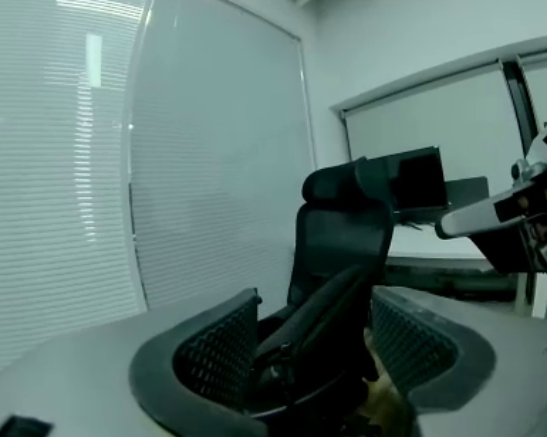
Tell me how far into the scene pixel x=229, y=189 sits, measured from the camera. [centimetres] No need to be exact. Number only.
118
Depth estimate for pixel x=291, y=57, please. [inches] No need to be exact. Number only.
58
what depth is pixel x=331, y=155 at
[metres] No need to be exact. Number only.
1.74
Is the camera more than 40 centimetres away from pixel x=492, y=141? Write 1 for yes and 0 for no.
1
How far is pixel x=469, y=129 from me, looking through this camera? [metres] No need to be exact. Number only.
1.03
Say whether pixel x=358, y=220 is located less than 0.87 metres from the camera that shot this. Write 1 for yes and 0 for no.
1
